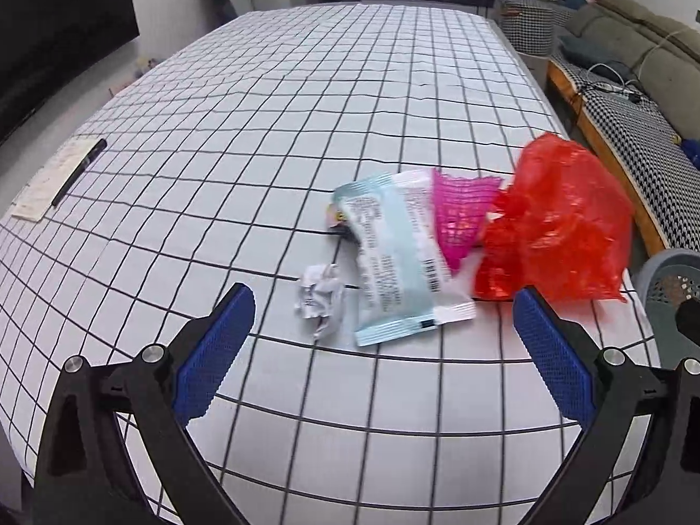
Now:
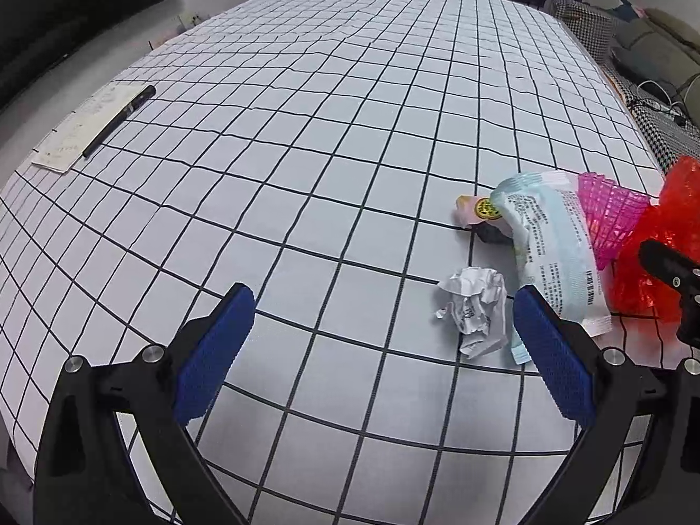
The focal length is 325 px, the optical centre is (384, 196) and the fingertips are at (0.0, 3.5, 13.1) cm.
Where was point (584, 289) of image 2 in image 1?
[423, 277]
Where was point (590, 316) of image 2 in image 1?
[442, 302]
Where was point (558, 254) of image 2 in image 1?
[392, 246]
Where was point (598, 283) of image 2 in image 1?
[444, 271]
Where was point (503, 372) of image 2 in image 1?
[356, 354]
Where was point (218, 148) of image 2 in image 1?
[151, 189]
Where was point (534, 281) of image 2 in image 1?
[367, 271]
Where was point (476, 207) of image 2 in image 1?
[336, 212]
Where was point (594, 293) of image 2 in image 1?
[439, 281]
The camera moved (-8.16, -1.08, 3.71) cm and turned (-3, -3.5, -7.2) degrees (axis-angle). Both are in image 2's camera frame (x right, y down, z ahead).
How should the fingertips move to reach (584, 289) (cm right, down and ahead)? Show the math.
In image 1: (423, 277)
Lens distortion: too large to triangulate
Estimated depth ≈ 15.1 cm
Right of the camera ≈ 11.1 cm
Down from the camera ≈ 5.2 cm
From the fingertips = (right, down, depth) - fingertips = (11.1, 5.2, 15.1) - (0.0, 3.5, 13.1) = (11.1, 1.7, 2.0) cm
Between the fingers? no
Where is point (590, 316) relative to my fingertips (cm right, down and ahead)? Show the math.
In image 1: (442, 302)
Lens distortion: too large to triangulate
Estimated depth ≈ 15.3 cm
Right of the camera ≈ 12.0 cm
Down from the camera ≈ 7.0 cm
From the fingertips = (right, down, depth) - fingertips = (12.0, 7.0, 15.3) - (0.0, 3.5, 13.1) = (12.0, 3.5, 2.2) cm
Between the fingers? no
